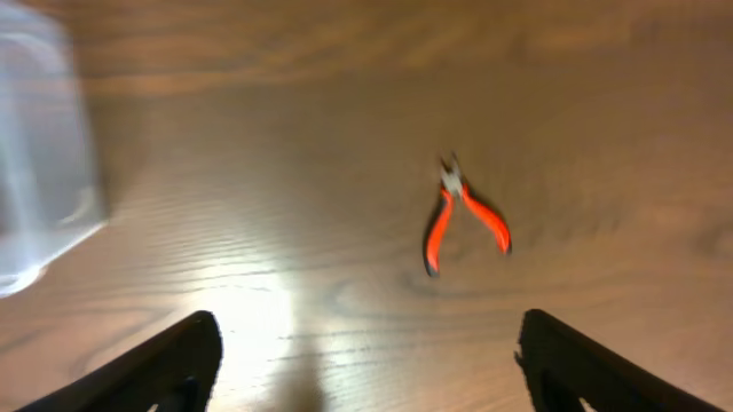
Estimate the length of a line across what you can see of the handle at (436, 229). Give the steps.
Physical size ≈ 7.8 cm
Opposite edges: (427, 273), (445, 190)
Size in pixels = sqrt((445 - 427)^2 + (273 - 190)^2) = 85 px
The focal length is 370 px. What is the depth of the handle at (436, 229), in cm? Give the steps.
Depth = focal length * physical size / size in pixels = 370 * 7.8 / 85 = 34.0 cm
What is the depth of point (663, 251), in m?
0.373
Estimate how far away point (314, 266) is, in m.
0.336
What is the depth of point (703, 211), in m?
0.368
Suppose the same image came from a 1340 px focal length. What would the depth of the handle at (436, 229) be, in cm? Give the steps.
Depth = focal length * physical size / size in pixels = 1340 * 7.8 / 85 = 123.0 cm
